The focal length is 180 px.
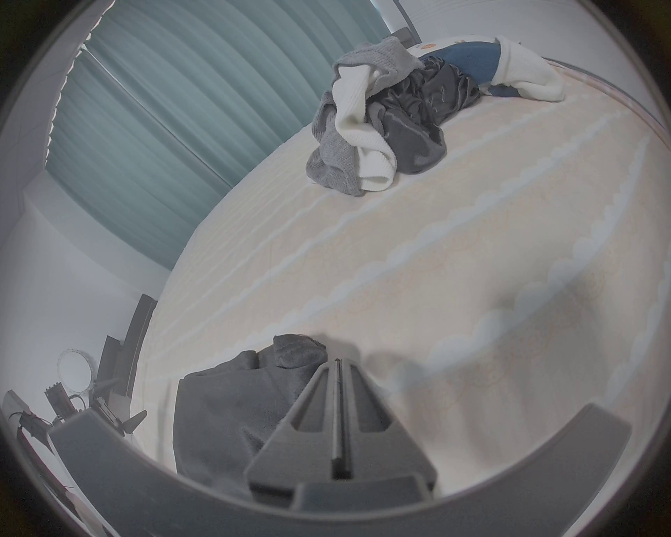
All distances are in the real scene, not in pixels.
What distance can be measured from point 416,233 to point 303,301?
0.373 feet

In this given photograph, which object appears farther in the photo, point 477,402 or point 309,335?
point 309,335

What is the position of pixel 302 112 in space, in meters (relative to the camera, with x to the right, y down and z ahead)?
(-0.233, -1.111, 1.028)

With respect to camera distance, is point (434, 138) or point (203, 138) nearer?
point (434, 138)

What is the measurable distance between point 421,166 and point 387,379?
0.191 m

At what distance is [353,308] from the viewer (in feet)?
0.435

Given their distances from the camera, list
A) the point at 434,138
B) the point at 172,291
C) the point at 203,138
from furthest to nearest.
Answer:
the point at 203,138, the point at 172,291, the point at 434,138

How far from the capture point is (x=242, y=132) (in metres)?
1.056

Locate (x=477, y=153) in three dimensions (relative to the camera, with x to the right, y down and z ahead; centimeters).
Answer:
(14.6, -11.8, 13.6)

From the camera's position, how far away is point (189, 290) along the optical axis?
0.426 m

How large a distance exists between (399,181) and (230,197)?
995 mm

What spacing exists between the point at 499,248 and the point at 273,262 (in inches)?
9.05

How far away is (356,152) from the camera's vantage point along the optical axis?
18.3 centimetres

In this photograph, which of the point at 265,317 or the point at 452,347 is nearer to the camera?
the point at 452,347

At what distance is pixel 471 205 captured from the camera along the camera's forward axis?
0.385 feet

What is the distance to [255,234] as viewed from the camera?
0.315 m

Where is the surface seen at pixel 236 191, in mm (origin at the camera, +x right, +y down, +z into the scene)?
(-552, -430, 885)

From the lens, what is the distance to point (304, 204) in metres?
0.264

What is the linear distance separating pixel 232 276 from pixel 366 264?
24.4 cm

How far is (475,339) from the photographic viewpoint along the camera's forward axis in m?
0.079

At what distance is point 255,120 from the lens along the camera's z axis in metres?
1.014

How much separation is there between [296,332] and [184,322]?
372 millimetres

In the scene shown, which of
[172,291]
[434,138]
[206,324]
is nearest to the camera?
[434,138]
